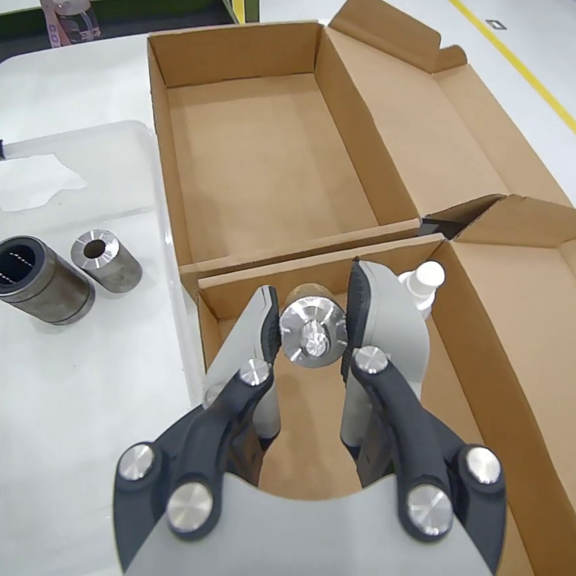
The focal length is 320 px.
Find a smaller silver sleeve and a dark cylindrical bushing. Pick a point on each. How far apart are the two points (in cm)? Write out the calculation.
Smaller silver sleeve: pixel (105, 260), depth ≈ 25.7 cm
Dark cylindrical bushing: pixel (35, 279), depth ≈ 22.4 cm
Offset in the image plane ≈ 3.5 cm
Depth offset = 25.7 − 22.4 = 3.3 cm
Total distance = √(offset in the image plane² + depth offset²) = √(3.5² + 3.3²) = 4.8 cm
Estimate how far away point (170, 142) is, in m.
0.348
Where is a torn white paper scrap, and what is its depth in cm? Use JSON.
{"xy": [27, 182], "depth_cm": 26.2}
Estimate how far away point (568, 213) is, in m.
0.318
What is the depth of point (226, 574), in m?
0.048
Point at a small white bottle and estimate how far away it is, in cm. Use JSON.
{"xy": [425, 279], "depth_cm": 17.5}
